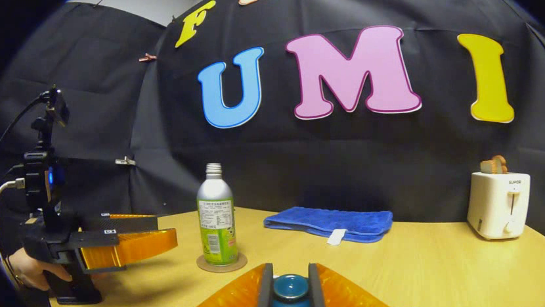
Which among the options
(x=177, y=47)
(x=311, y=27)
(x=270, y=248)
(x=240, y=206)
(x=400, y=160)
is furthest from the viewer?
(x=177, y=47)

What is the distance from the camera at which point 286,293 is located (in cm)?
9.5

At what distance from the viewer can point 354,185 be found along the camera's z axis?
1.977ft

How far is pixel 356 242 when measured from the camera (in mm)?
427

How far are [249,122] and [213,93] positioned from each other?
0.230m

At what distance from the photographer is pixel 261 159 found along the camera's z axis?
766mm

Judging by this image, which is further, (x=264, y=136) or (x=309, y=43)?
(x=264, y=136)

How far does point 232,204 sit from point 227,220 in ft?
0.109

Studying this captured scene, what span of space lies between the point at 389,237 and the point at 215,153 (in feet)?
2.437

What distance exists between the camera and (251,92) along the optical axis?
736 millimetres

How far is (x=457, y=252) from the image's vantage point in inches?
9.64

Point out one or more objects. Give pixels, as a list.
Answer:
- toaster (499, 203)

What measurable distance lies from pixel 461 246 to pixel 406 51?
1.903 feet

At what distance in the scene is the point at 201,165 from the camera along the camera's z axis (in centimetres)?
94.1

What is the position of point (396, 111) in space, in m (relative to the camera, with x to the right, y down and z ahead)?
(0.334, -0.141, 0.498)

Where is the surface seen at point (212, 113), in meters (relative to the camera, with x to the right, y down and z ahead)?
(-0.252, -0.193, 0.845)

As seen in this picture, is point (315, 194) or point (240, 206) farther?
point (240, 206)

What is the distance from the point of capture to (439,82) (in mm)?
406
